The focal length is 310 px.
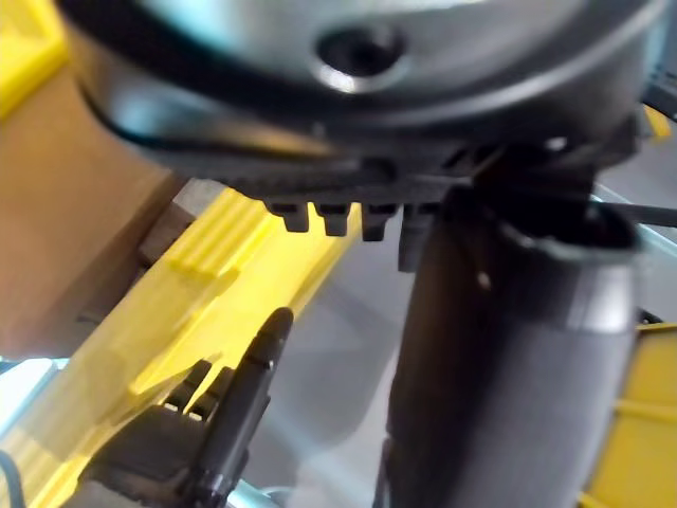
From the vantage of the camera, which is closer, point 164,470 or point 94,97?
point 94,97

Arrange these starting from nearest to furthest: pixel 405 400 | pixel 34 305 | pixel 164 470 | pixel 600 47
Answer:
1. pixel 600 47
2. pixel 405 400
3. pixel 164 470
4. pixel 34 305

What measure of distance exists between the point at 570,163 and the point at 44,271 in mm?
598

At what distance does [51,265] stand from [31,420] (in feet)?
1.01

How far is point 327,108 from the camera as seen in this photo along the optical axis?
0.04m

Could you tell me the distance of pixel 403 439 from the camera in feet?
0.21

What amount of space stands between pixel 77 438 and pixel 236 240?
6.90 inches

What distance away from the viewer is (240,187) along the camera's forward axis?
8.3cm

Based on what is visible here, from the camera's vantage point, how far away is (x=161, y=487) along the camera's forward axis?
0.615 feet

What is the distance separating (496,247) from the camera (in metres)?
0.05

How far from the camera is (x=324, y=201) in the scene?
95 mm

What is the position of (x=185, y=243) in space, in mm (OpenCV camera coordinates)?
(-132, -23, 248)

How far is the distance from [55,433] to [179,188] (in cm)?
37.8

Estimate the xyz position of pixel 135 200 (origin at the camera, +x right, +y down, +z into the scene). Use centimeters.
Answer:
(-31.4, -10.5, 45.6)

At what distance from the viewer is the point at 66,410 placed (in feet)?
0.72

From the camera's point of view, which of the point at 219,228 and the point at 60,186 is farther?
the point at 60,186

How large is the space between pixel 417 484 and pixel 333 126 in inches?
2.58

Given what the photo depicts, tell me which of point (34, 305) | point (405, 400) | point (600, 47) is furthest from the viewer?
point (34, 305)

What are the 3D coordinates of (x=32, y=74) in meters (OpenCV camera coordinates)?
(-0.489, -0.302, 0.461)

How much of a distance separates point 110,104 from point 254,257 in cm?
23.5

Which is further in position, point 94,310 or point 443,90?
point 94,310

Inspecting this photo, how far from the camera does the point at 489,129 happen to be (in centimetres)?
4.6

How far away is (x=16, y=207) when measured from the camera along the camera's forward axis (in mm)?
444
